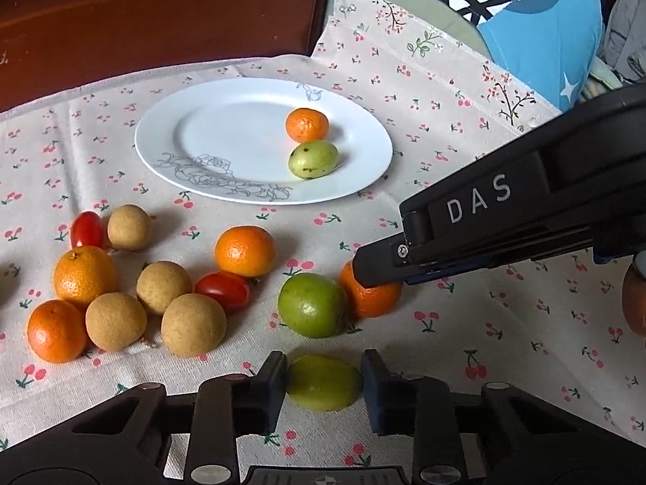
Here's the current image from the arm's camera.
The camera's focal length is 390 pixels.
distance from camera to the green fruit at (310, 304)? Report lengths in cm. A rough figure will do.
17 cm
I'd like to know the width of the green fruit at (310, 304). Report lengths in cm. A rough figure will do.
3 cm
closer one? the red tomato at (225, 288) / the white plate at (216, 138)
the red tomato
